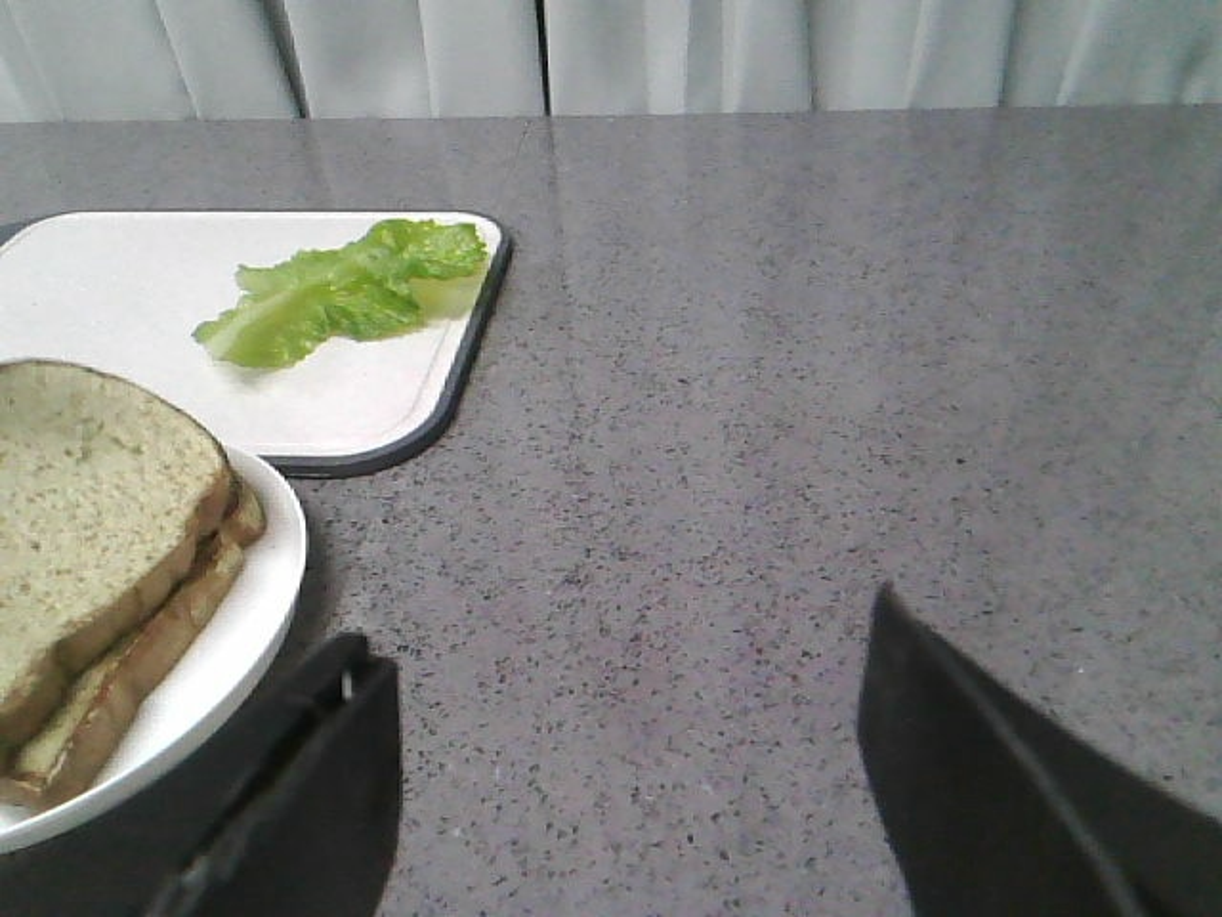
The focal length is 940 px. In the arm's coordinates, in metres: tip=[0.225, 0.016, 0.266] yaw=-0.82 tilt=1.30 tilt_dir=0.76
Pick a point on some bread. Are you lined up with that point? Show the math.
Bread: at (117, 486)
Going straight down, the gripper lands: below the image
Error right in the image ≈ -0.181 m
Error up in the image ≈ 0.181 m
Image right, in the arm's axes = (cos(yaw), sin(yaw)) = (cos(-0.82), sin(-0.82)) = (0.682, -0.731)
Image up, in the arm's axes = (-sin(yaw), cos(yaw)) = (0.731, 0.682)
Move = error right × image right + error up × image up = -0.181 × (0.682, -0.731) + 0.181 × (0.731, 0.682) = (0.009, 0.256) m
New position = tip + move = (0.225, 0.016) + (0.009, 0.256) = (0.234, 0.272) m
Length of the move = √(0.009² + 0.256²) = 0.256 m
Lined up (within 0.02 m)? 0.256 ≥ 0.02, so no
